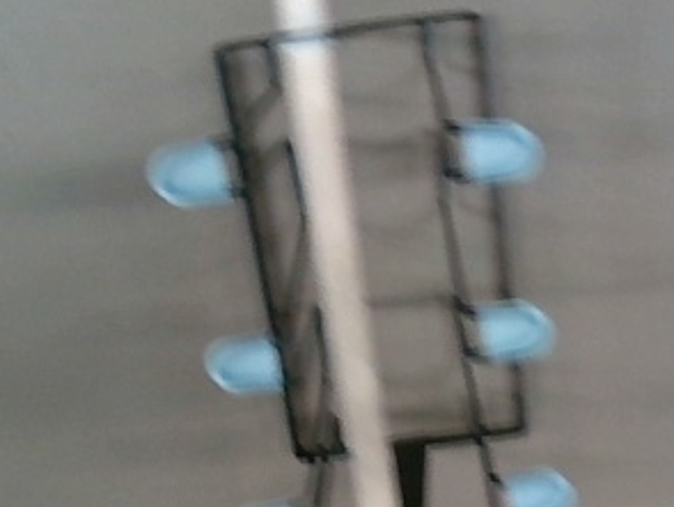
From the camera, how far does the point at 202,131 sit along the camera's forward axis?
45.3 cm

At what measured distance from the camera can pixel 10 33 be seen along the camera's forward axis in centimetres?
44.8

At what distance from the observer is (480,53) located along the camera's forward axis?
1.408ft

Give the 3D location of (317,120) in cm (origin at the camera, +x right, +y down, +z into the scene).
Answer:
(-0.7, -5.2, 36.0)

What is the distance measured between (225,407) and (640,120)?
0.873ft

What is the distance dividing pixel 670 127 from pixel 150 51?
0.840 feet

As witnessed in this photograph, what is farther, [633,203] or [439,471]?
[439,471]

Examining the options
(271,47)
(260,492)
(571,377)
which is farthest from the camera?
(260,492)

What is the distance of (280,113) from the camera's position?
44.5 centimetres

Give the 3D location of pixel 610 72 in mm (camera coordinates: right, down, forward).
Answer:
(134, -88, 426)

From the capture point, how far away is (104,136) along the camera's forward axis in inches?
18.00

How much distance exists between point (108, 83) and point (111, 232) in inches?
2.93

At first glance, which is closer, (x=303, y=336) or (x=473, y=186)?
(x=473, y=186)

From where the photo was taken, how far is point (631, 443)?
0.478 m

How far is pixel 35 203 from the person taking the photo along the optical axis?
0.470m

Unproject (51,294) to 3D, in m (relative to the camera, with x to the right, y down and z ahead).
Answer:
(-0.147, 0.022, 0.483)

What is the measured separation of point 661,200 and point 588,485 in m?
0.168

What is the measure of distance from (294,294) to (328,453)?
9.2cm

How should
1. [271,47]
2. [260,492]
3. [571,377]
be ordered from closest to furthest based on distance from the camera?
[271,47] < [571,377] < [260,492]

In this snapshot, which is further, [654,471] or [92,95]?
[654,471]

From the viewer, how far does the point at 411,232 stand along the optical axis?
1.498ft

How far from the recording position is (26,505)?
1.704 ft

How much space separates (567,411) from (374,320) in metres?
0.119
